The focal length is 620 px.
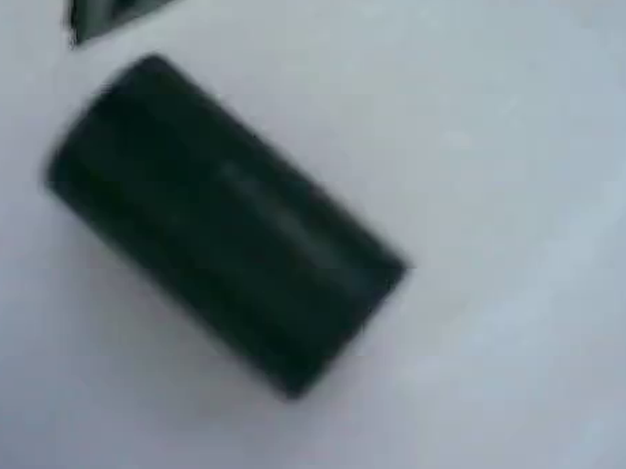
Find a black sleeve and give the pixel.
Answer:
[225, 227]

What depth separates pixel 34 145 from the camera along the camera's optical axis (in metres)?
0.159

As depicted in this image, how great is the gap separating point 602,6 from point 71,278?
0.163 m

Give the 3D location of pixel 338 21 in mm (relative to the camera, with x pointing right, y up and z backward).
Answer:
(7, 56, -162)

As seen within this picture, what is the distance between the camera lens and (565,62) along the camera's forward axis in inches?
6.84

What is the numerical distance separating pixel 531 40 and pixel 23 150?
0.139 metres

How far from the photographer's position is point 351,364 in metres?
0.193

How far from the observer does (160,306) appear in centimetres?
17.8

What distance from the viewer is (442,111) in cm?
17.3

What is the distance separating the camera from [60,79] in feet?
0.511

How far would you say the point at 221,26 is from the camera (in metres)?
0.158

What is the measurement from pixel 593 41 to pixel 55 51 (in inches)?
5.62

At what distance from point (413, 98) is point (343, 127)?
0.021 m

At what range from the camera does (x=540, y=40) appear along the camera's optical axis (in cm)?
17.1

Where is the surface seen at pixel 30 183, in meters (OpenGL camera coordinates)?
(-0.076, 0.014, -0.162)
